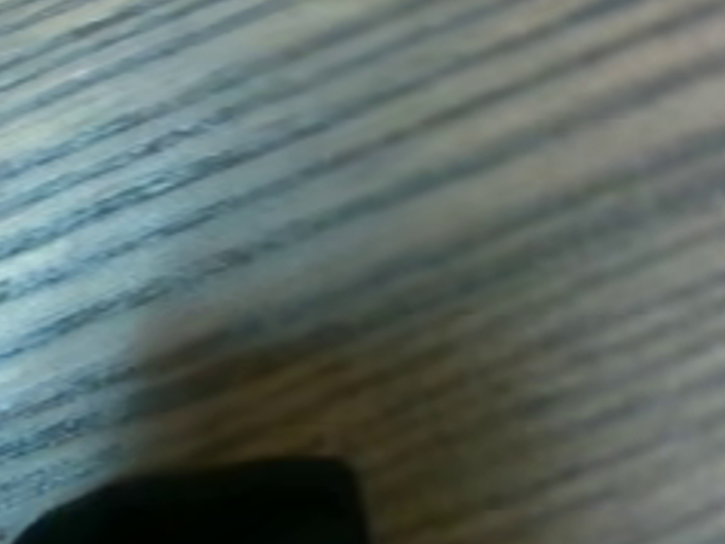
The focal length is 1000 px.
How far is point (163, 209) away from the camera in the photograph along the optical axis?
0.105 m

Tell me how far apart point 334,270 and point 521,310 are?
0.019 m

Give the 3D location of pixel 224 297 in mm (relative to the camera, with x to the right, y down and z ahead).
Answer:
(-15, 3, 104)

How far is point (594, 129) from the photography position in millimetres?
112

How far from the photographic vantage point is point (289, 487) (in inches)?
4.06

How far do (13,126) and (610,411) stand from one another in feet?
0.226

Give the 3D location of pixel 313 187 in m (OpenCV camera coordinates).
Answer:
(-0.006, -0.009, 0.107)

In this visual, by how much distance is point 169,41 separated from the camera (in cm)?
10.7

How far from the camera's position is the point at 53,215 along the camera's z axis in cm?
10.3

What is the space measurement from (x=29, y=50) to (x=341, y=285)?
0.043 m

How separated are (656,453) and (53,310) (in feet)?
0.207

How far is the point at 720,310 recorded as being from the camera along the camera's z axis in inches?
4.40

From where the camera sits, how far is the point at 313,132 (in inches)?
4.25

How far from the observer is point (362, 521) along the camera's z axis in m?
0.104

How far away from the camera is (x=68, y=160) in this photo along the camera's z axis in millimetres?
104

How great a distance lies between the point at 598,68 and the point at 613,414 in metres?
0.036

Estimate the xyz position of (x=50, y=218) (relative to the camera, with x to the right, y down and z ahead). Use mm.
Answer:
(-33, -6, 103)
